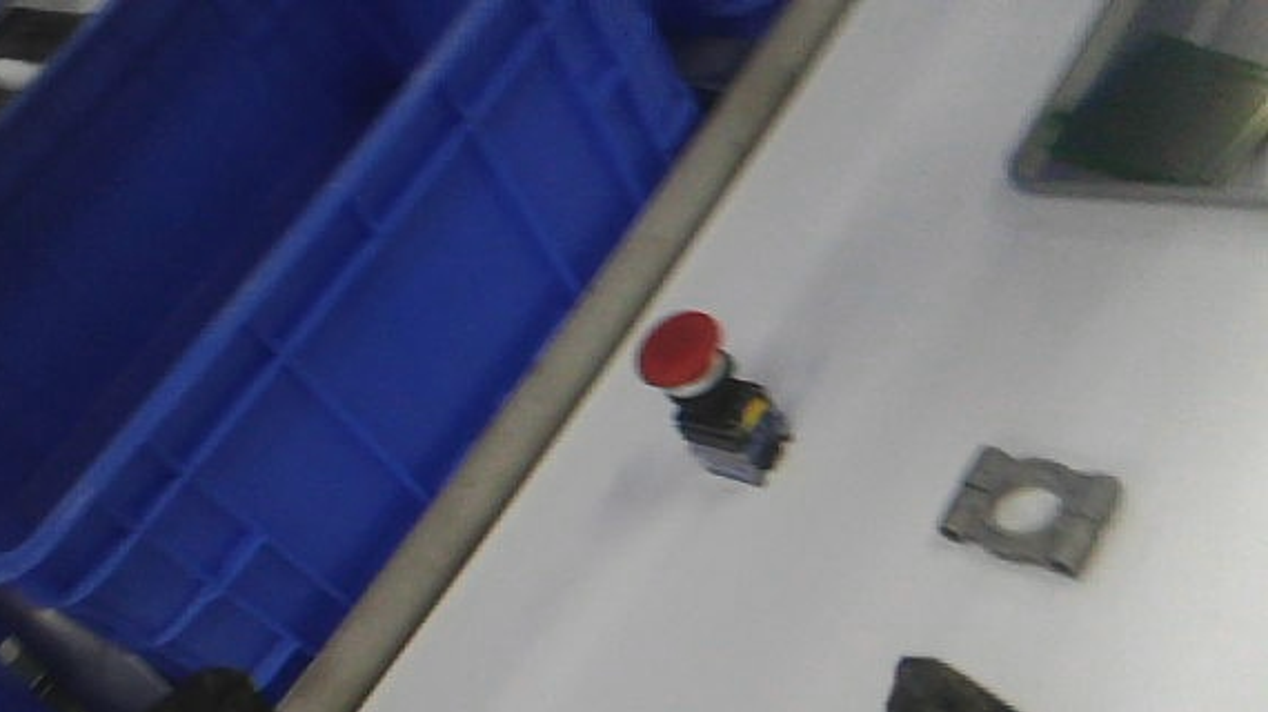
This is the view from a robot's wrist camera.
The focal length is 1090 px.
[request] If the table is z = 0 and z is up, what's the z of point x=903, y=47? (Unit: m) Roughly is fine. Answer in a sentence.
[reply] Point x=903, y=47 is 0.00 meters above the table.
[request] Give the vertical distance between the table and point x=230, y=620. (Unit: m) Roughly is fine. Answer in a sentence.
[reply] Point x=230, y=620 is 0.08 meters above the table.
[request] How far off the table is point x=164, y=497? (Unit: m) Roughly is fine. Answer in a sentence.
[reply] Measured up from the table, point x=164, y=497 is at 0.15 meters.
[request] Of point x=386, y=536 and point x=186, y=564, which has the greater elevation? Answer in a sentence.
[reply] The one that's higher is point x=186, y=564.
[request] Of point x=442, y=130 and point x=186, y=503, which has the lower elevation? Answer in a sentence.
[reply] The one that's lower is point x=186, y=503.
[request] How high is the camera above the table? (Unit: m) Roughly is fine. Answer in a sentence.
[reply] The lens's height over the table is 0.35 meters.
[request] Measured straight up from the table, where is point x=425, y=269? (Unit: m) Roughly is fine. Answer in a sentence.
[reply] Measured up from the table, point x=425, y=269 is at 0.12 meters.
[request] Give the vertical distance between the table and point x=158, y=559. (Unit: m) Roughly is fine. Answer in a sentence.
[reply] Point x=158, y=559 is 0.13 meters above the table.
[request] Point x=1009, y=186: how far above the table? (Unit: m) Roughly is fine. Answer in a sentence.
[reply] Point x=1009, y=186 is 0.00 meters above the table.
